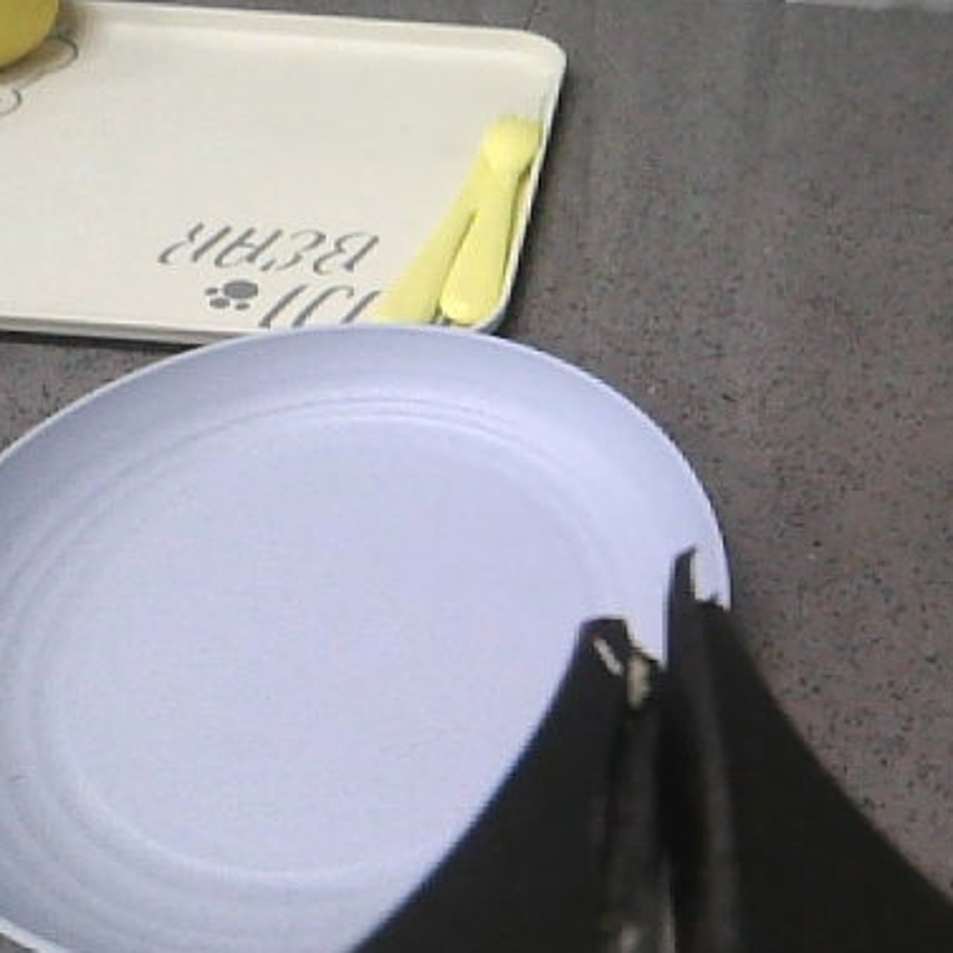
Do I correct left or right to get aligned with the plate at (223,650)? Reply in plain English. With respect to the fingers, the plate at (223,650) is located on the left.
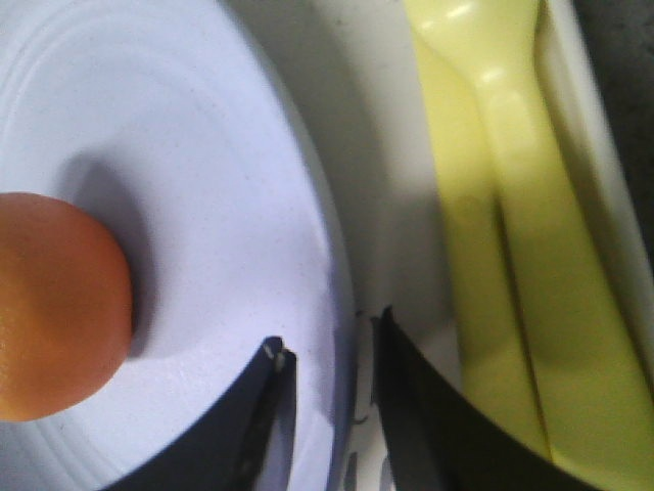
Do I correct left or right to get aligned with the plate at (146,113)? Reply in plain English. With respect to the fingers, the plate at (146,113) is located on the left.
